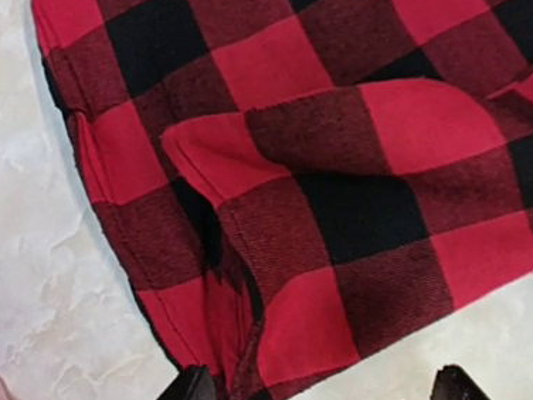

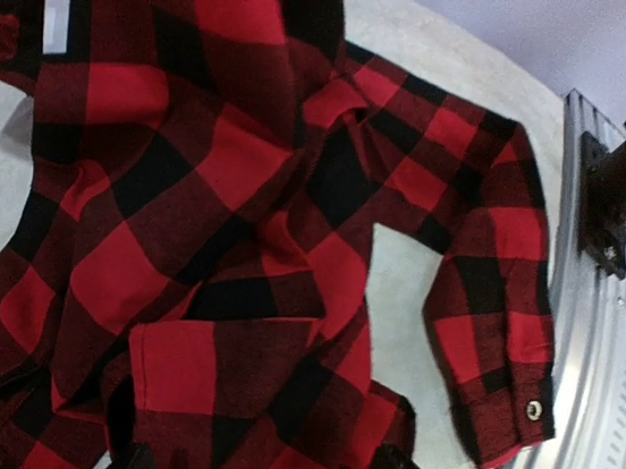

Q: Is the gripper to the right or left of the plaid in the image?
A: Right.
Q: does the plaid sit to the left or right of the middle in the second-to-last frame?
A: Right.
